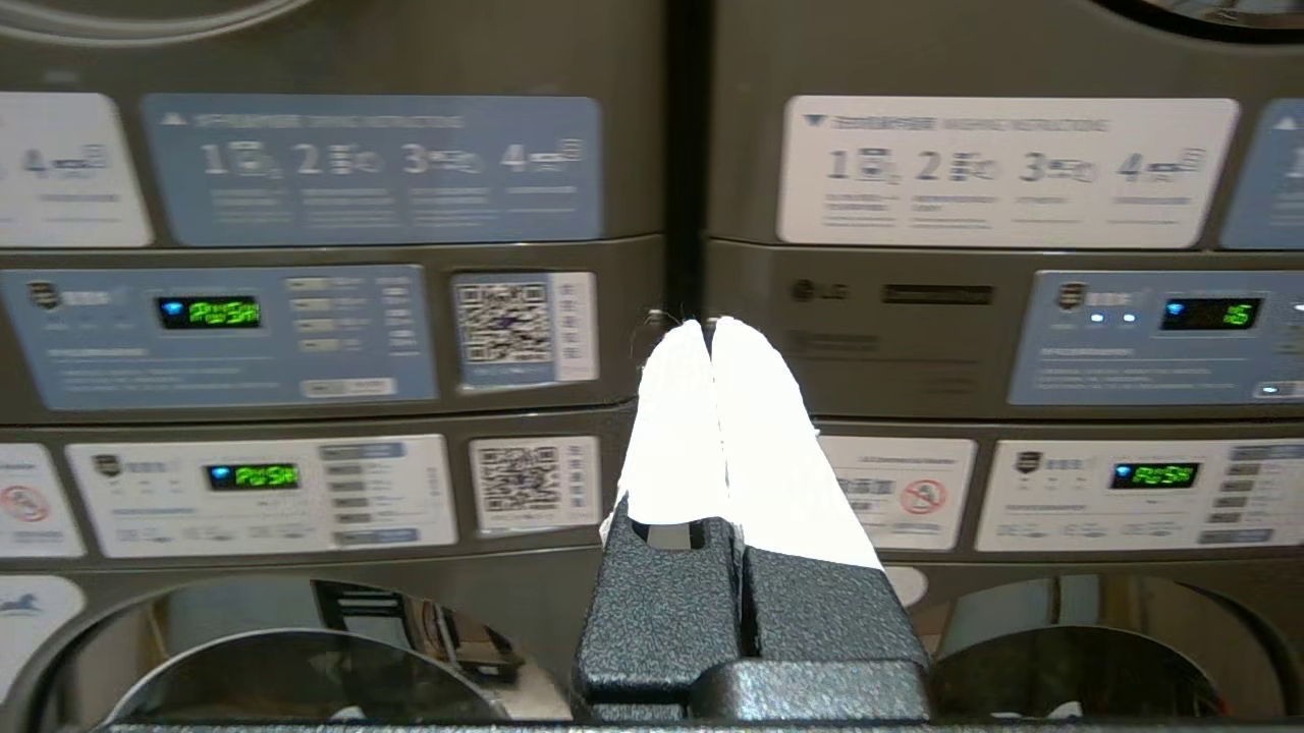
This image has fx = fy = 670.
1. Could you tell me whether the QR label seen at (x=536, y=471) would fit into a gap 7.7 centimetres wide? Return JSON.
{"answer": false}
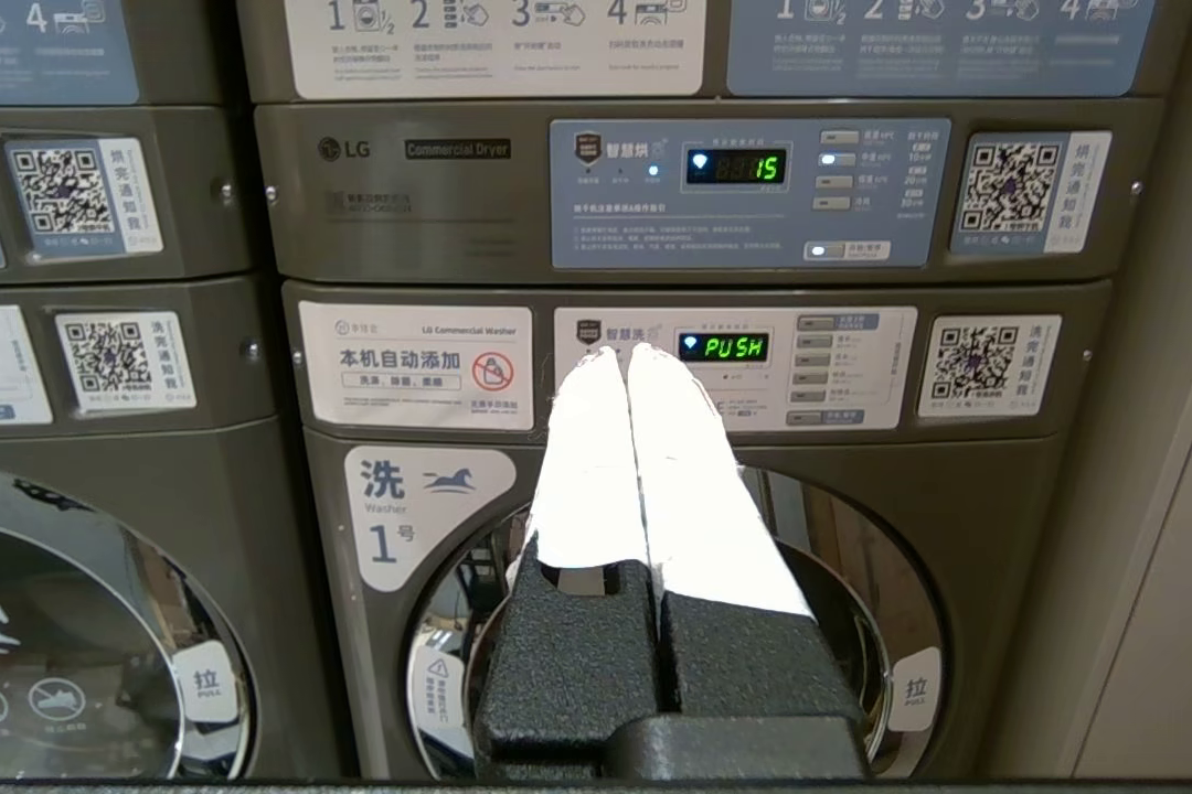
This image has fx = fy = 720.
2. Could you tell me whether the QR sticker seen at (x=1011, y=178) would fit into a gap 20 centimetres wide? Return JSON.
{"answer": true}
